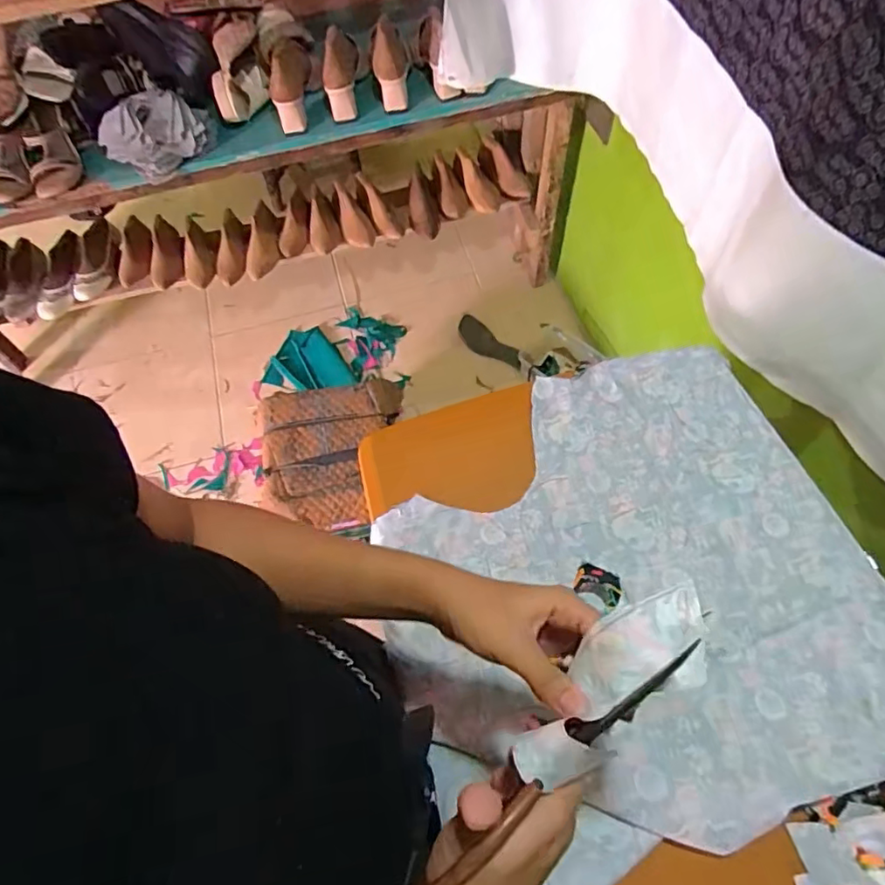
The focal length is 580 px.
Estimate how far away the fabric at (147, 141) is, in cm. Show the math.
Edge pixels: (109, 160), (186, 103)
Real size ≈ 18.4 cm
Size in pixels = √((186 − 109)² + (160 − 103)²) = 96 px
Distance from the camera = focal length × real size / size in pixels = 580 × 18.4 / 96 = 111.2 cm
